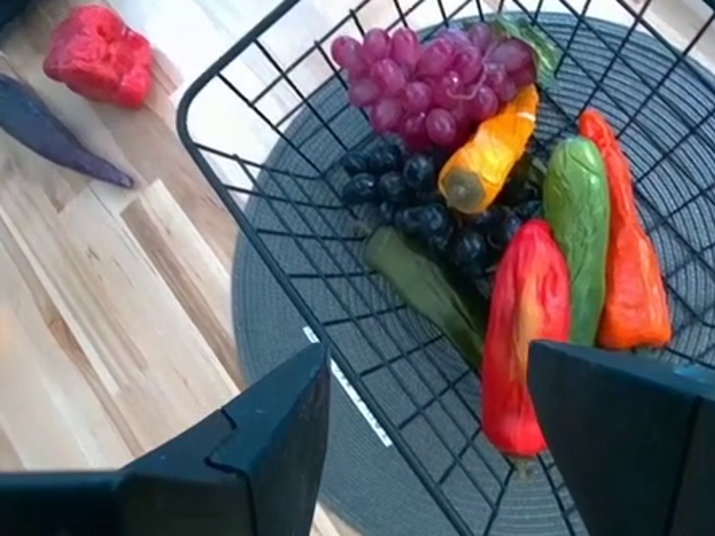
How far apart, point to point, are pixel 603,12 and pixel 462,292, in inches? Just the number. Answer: 8.6
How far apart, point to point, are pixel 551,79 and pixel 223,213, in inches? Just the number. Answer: 9.8
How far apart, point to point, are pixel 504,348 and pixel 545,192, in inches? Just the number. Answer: 3.7
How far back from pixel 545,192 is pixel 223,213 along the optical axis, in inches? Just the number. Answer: 4.3
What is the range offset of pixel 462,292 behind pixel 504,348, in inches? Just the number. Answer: 1.7
